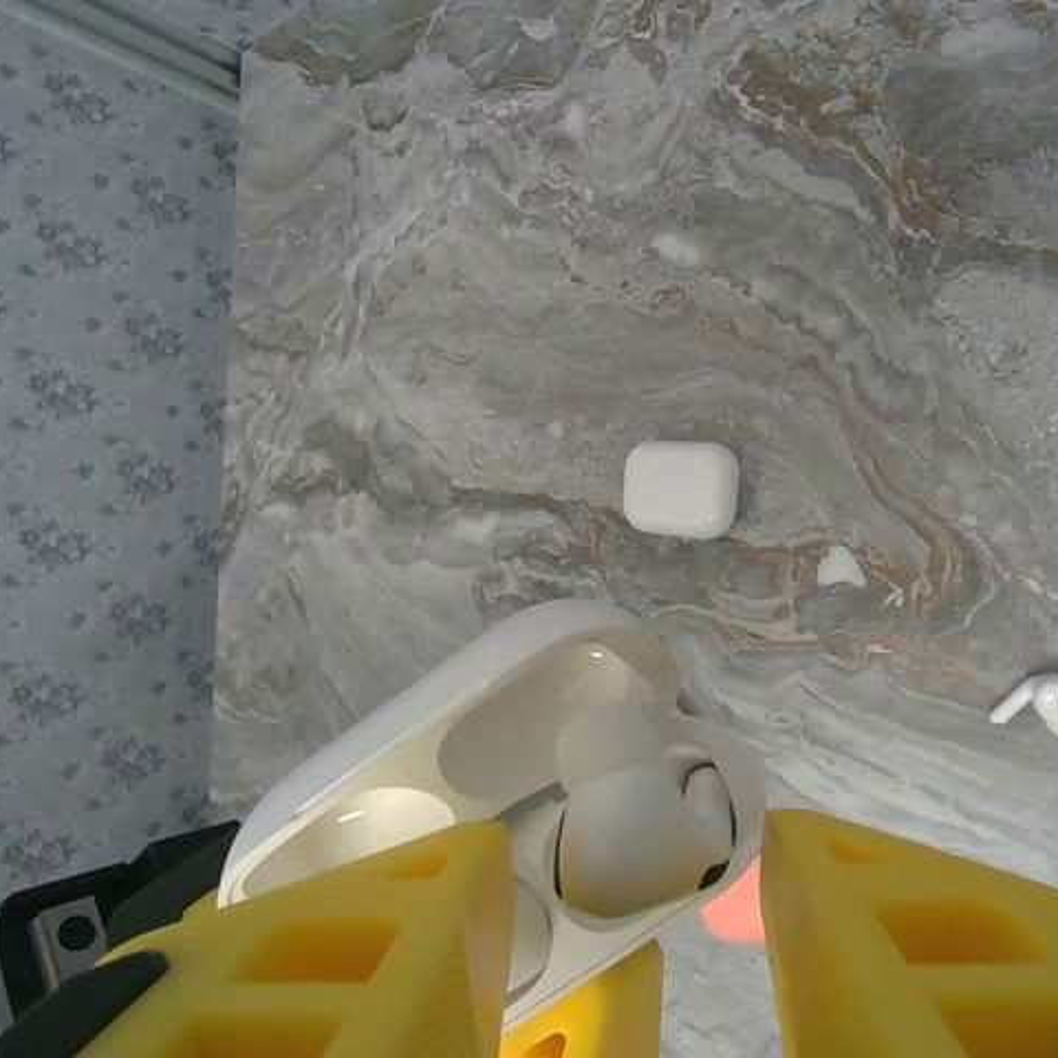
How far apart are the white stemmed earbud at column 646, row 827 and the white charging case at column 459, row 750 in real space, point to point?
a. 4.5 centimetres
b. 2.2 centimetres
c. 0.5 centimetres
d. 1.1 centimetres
b
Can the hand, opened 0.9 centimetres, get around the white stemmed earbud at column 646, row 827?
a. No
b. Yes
a
